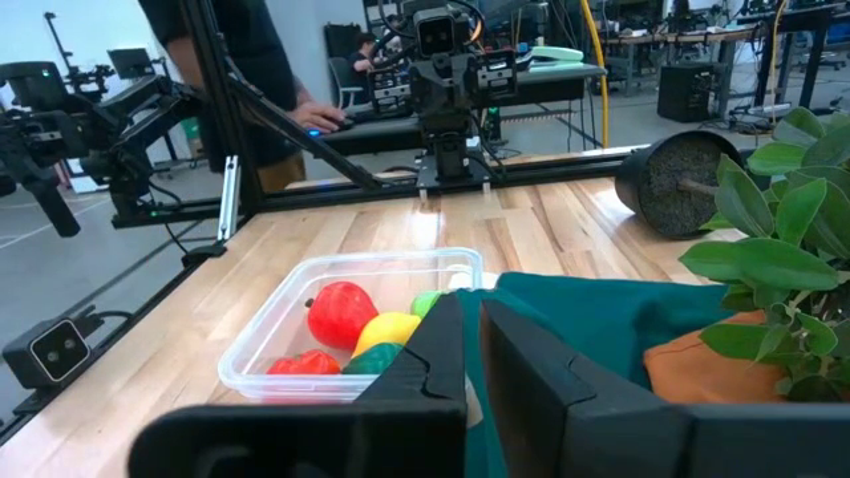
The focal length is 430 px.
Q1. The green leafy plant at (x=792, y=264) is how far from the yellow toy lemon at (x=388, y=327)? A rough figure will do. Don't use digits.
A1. Twenty-five centimetres.

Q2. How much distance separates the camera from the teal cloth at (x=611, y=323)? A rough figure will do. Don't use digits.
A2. Thirty-five centimetres.

